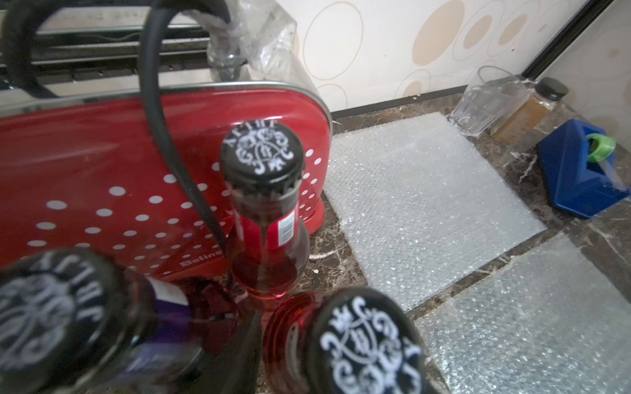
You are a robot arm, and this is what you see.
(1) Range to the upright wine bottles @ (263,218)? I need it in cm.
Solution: 8.1
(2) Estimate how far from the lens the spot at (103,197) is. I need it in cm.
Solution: 10.8
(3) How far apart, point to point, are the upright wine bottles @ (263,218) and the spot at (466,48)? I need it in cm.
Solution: 60.1
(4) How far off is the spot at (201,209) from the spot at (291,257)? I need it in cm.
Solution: 5.5
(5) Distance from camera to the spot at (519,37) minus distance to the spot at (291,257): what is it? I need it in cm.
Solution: 39.0
